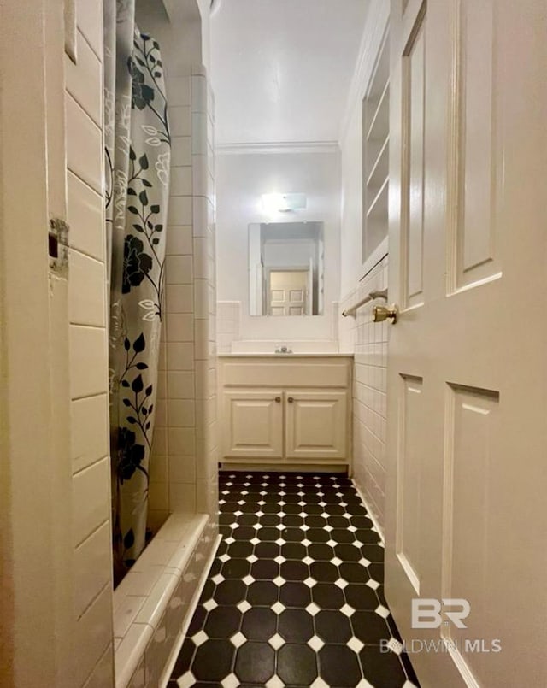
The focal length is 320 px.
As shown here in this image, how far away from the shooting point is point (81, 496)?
1.52ft

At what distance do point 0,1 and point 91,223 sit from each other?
24cm

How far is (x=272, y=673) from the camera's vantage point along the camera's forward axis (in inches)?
31.2

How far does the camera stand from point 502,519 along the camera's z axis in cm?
45

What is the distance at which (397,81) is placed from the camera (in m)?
0.90

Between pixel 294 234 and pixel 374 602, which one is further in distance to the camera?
pixel 294 234

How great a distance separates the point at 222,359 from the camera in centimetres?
202

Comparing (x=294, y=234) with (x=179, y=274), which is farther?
(x=294, y=234)

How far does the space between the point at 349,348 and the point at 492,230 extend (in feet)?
5.31

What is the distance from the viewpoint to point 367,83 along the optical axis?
1649 millimetres

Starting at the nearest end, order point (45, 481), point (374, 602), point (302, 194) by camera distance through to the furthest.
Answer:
point (45, 481)
point (374, 602)
point (302, 194)

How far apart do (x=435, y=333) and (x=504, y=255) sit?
251 mm

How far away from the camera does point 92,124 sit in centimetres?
51

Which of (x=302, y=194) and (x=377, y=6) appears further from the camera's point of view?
(x=302, y=194)

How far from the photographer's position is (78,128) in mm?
474

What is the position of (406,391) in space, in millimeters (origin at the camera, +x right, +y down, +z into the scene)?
(359, 127, 859)

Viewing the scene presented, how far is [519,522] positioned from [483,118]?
60 cm

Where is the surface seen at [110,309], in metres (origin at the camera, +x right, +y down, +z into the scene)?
(-0.52, -0.11, 1.02)

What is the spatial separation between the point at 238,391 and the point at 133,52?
5.25 feet

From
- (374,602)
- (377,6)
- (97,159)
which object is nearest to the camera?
(97,159)

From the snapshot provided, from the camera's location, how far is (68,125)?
1.48 feet

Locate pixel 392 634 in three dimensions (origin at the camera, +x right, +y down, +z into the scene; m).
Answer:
(0.34, 0.82, 0.90)

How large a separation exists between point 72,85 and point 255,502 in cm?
169
